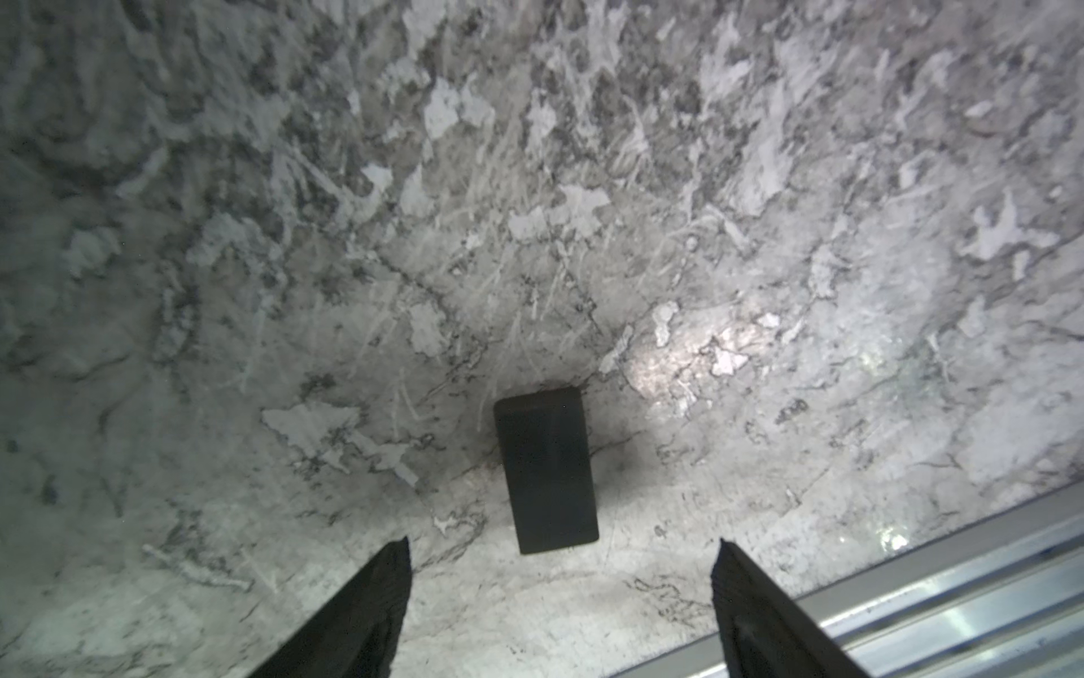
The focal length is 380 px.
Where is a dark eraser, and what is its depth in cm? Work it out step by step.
Position in the image: (540, 420)
Endpoints: (535, 394), (563, 548)
Apparent size = sqrt((563 - 535)**2 + (548 - 394)**2) = 157 px
Actual size ~ 4.4 cm
Depth = focal length * actual size / apparent size = 380 * 4.4 / 157 = 10.6 cm
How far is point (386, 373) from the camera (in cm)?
10.2
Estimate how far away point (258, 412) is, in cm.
10.2
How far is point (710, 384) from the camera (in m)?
0.112
